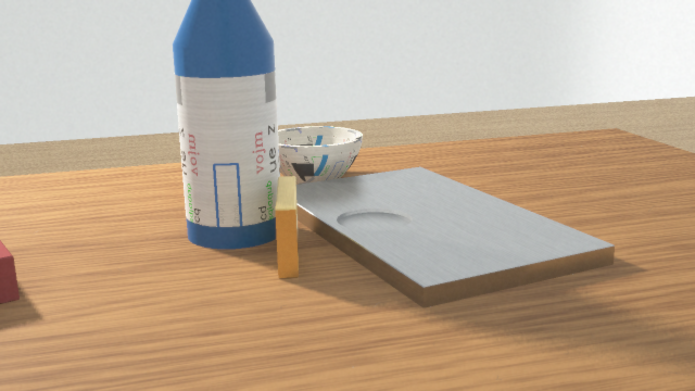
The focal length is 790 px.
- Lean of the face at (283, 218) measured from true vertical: 0°
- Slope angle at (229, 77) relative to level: 89°
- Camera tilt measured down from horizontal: 16°
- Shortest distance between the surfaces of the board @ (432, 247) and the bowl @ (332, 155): 1.5 cm
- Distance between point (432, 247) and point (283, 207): 9.1 cm
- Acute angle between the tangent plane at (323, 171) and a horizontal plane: 56°
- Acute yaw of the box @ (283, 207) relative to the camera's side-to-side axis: 86°
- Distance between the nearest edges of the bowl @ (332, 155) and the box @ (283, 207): 10.8 cm
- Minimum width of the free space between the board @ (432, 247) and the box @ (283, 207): 1.4 cm
